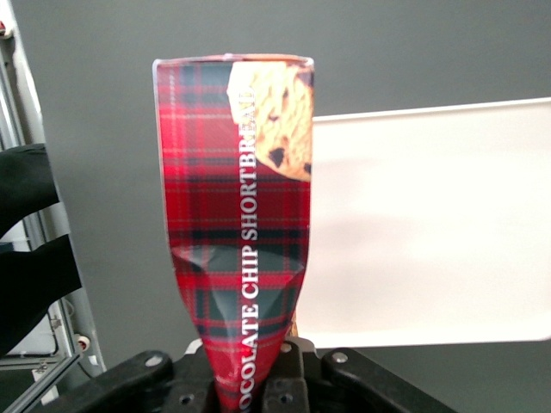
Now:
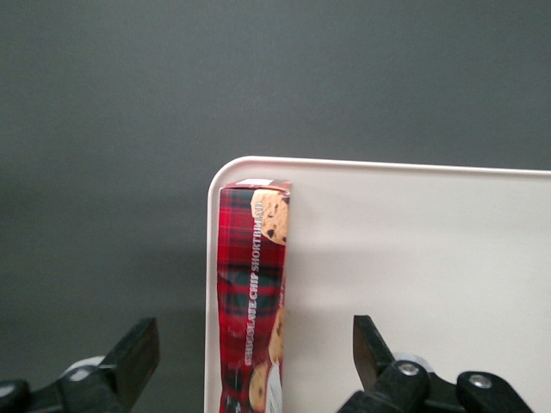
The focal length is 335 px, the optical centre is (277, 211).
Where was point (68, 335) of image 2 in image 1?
[131, 260]
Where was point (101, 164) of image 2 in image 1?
[133, 147]
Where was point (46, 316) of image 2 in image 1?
[115, 250]
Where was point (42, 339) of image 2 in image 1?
[116, 264]
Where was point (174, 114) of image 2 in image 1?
hidden
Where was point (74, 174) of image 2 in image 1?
[117, 156]
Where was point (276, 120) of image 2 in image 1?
hidden
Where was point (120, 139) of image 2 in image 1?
[142, 129]
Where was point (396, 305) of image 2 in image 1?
[342, 221]
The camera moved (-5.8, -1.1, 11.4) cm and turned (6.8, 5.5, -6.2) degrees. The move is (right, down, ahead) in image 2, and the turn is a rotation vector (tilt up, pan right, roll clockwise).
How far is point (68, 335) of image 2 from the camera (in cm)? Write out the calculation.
Same point in image 1: (131, 260)
Lens distortion: small
With the camera's turn undone = (131, 260) rotated by (-6.8, -5.5, 6.2) degrees = (80, 286)
Disparity in y = 286 - 335 = -49 px
Pixels from centre = 286 - 211 = 75 px
Depth = (focal length * move down - pixels from centre * move ahead) / disparity = (335 * (-1.1) - 75 * 11.4) / (-49) = (-368.5 - 855) / (-49) = -1223.5 / (-49) = 25.0 cm
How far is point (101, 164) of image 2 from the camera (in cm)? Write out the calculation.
Same point in image 1: (133, 147)
Lens distortion: small
With the camera's turn undone = (133, 147) rotated by (-6.8, -5.5, 6.2) degrees = (102, 168)
Disparity in y = 168 - 164 = 4 px, too small to triangulate
Depth by eye ~ 24.0 cm
